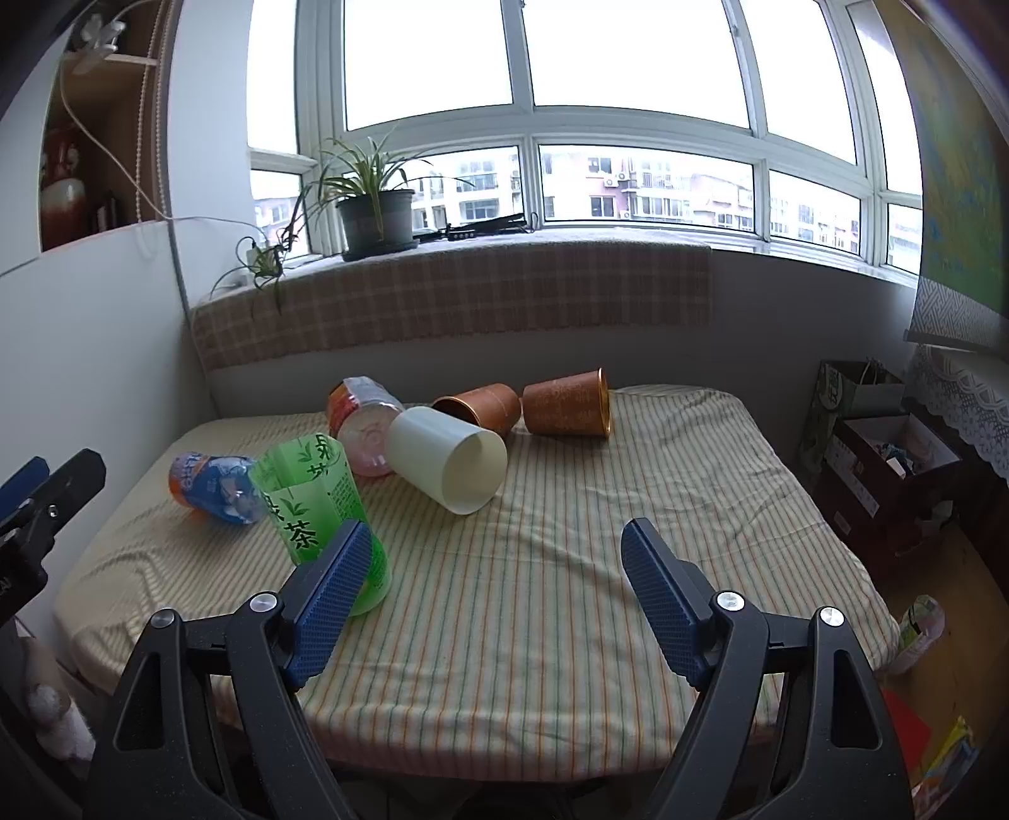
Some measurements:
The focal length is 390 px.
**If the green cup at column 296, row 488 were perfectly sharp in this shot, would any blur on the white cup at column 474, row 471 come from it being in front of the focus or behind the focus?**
behind the focus

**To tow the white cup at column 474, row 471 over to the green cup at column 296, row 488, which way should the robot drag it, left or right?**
left

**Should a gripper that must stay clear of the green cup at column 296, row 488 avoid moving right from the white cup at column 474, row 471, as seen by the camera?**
no

